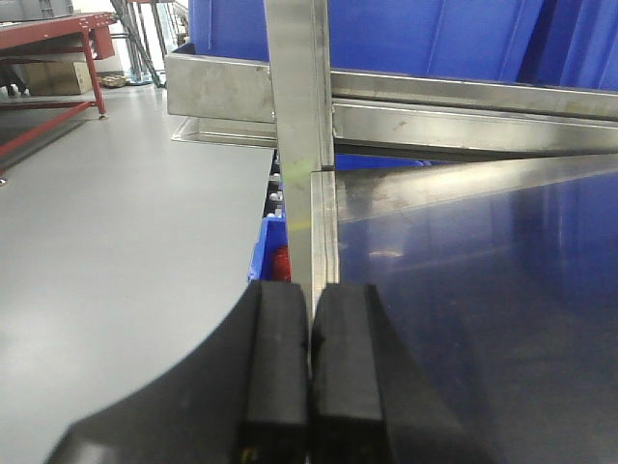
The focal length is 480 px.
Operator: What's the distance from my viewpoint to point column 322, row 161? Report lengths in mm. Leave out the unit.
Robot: 545
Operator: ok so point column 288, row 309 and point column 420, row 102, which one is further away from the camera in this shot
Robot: point column 420, row 102
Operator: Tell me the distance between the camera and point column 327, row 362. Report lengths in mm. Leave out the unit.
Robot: 86
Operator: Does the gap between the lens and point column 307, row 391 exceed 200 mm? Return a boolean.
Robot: False
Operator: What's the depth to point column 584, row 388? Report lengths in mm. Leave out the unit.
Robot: 262
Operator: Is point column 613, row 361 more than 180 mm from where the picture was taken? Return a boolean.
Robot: True
